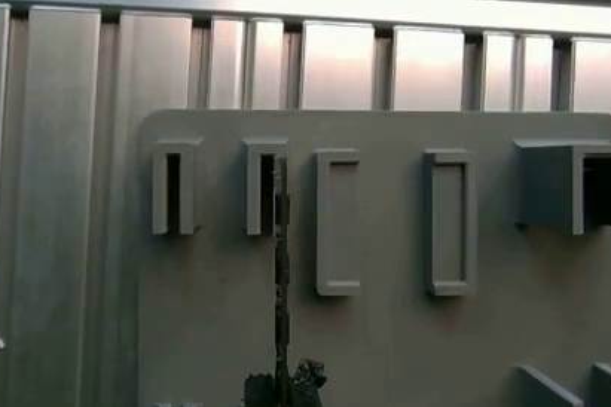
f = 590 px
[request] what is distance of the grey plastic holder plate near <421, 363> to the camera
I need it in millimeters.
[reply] 247 millimeters
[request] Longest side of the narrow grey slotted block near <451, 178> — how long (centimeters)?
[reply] 5.9 centimeters
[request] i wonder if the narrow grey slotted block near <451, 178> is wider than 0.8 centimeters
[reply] yes
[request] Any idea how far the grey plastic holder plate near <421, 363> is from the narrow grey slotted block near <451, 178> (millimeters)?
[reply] 79 millimeters
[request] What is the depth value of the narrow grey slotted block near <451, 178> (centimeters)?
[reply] 24.0 centimeters
